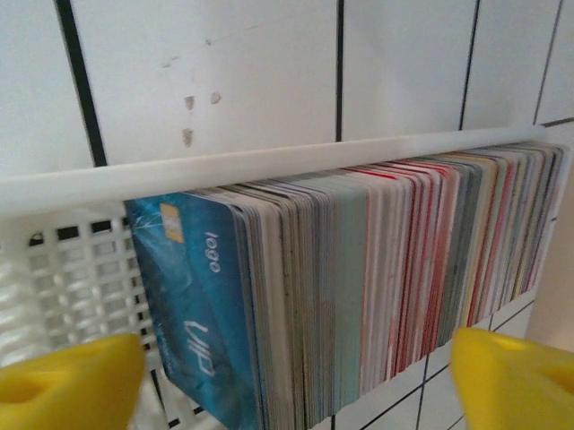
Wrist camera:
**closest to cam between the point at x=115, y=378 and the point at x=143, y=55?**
the point at x=115, y=378

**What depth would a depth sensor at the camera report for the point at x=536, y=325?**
approx. 42.5 cm

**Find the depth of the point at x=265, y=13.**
approx. 12.7 cm

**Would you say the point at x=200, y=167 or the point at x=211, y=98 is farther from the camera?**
the point at x=211, y=98

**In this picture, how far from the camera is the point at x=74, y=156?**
approx. 10.7 cm

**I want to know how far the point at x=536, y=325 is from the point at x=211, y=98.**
approx. 47.8 cm

